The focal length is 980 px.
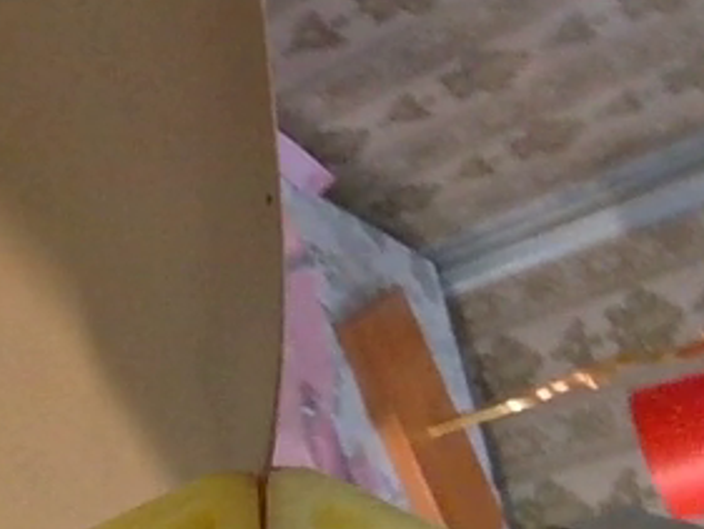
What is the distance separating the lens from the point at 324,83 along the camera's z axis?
687 mm

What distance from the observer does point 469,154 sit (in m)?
0.84

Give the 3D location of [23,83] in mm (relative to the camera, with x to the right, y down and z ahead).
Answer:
(-44, -24, 124)

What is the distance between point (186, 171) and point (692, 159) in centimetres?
87.9

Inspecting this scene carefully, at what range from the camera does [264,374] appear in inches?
4.14

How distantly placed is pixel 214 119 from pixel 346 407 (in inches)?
23.38

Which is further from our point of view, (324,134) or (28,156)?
(324,134)

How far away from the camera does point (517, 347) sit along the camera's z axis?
0.99 m

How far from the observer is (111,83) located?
0.12 metres

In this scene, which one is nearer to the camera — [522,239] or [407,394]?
[407,394]

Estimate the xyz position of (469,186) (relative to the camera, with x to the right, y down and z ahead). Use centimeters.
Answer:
(10.5, -7.2, 90.3)

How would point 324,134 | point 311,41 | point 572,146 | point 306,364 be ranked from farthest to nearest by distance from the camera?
point 572,146, point 324,134, point 311,41, point 306,364

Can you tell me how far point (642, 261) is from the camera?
952mm

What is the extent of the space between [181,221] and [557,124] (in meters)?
0.75

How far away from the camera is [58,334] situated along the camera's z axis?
127 mm

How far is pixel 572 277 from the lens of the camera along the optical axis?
0.98m

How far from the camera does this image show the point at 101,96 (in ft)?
0.38

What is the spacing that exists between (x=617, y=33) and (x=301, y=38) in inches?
9.59

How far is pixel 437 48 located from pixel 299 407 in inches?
11.54

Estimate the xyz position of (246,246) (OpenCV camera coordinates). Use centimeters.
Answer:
(-1.2, -0.2, 10.7)

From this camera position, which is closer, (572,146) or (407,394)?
(407,394)

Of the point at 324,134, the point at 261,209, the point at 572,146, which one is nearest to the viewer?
the point at 261,209

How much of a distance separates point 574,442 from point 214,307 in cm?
87.8
